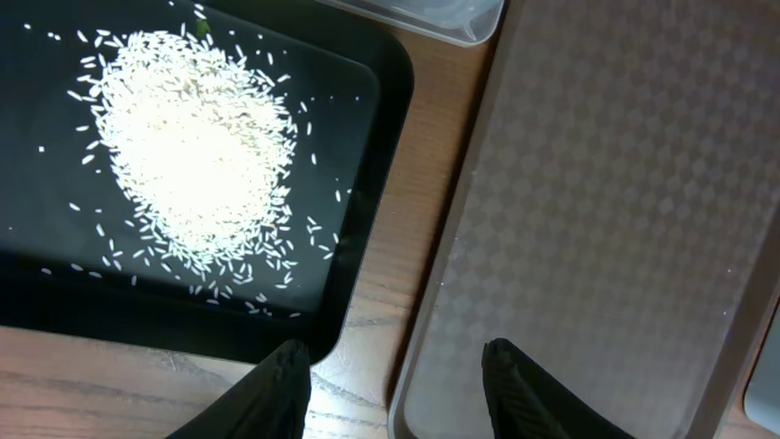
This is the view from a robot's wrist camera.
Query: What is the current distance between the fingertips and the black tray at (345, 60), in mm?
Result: 187
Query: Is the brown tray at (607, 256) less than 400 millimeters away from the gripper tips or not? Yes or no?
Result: Yes
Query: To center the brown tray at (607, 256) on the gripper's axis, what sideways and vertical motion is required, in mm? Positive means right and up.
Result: [163, -84]
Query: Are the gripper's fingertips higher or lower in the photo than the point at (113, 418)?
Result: Higher
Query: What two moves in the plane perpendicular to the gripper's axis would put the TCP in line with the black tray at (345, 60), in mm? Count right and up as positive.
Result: [-27, 54]
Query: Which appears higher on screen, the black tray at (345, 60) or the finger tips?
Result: The black tray at (345, 60)
